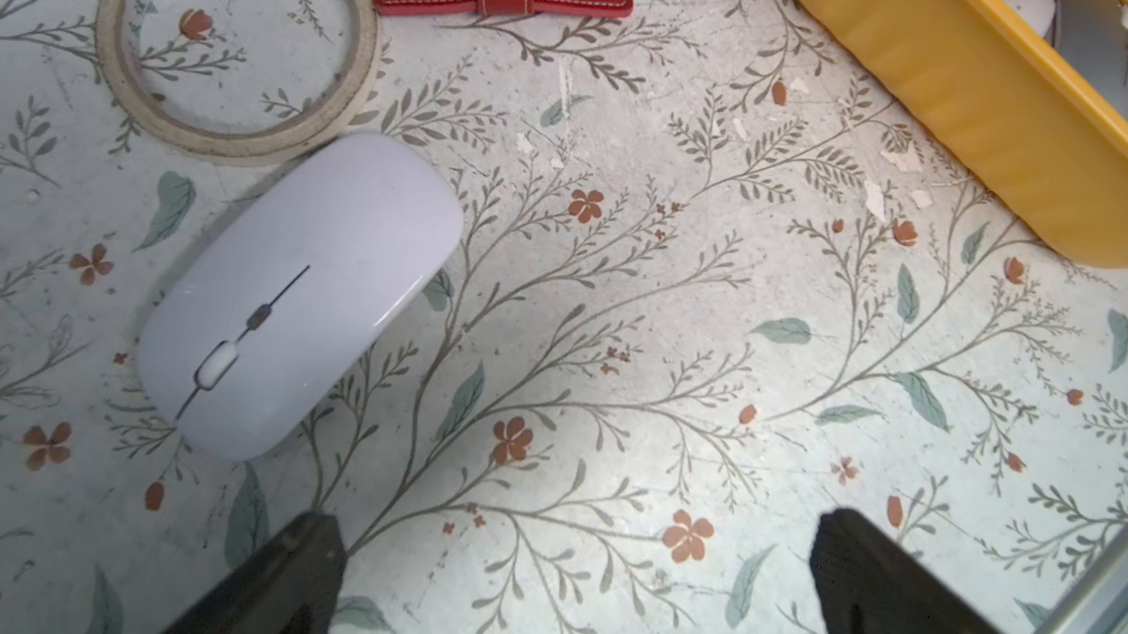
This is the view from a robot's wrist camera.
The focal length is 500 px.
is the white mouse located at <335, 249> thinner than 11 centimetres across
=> yes
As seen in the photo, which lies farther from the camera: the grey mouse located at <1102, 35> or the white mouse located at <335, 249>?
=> The grey mouse is more distant.
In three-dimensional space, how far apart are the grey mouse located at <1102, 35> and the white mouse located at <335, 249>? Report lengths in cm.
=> Straight line: 33.0 centimetres.
